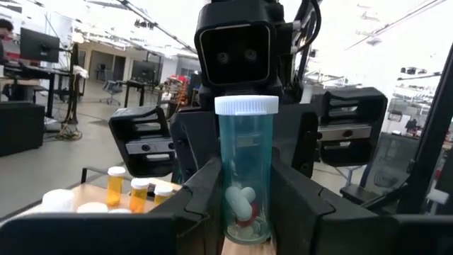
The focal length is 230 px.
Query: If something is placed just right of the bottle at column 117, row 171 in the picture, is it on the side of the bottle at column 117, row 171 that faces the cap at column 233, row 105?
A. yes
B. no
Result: A
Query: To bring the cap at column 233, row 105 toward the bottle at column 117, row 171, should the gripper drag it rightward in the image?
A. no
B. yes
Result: A
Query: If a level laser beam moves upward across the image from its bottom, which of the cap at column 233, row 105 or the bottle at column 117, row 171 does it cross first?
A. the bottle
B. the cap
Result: A
